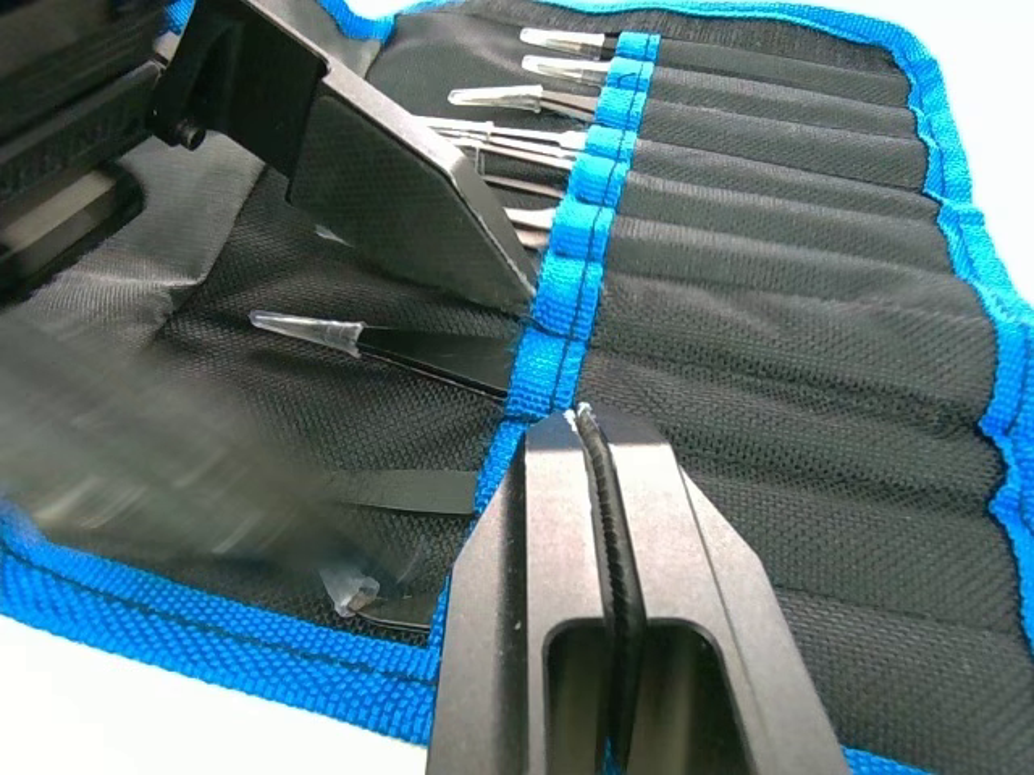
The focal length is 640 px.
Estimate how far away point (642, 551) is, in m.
0.063
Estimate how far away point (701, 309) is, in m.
0.130
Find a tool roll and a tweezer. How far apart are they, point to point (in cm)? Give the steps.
Tool roll: pixel (773, 283), depth ≈ 13.8 cm
Tweezer: pixel (537, 97), depth ≈ 18.3 cm
Offset in the image plane ≈ 7.9 cm
Depth offset = 18.3 - 13.8 = 4.5 cm
Distance = sqrt(offset in the image plane^2 + depth offset^2) = sqrt(7.9^2 + 4.5^2) = 9.1 cm
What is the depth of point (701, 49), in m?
0.207
